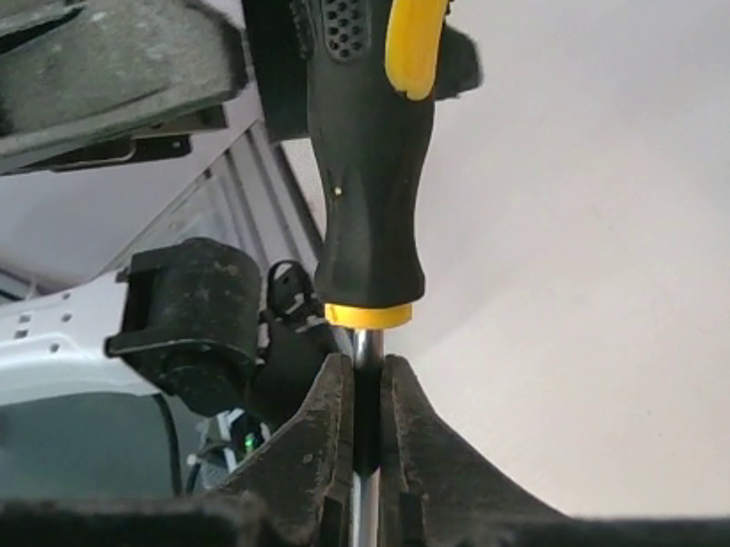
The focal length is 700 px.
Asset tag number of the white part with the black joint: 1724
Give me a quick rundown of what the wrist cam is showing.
Two dark gripper fingers meet at the bottom centre around a metal shaft, with a black and yellow tool above them. The right side is mostly a plain pale surface. On the left there's a white arm-like part with a black joint, some cables and a small green light.
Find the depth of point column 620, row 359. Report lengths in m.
0.360 m
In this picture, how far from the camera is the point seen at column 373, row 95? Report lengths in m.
0.113 m
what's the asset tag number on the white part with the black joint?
Its asset tag number is 1724.
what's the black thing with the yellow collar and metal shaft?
It looks like a screwdriver.
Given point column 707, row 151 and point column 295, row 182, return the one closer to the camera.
point column 707, row 151
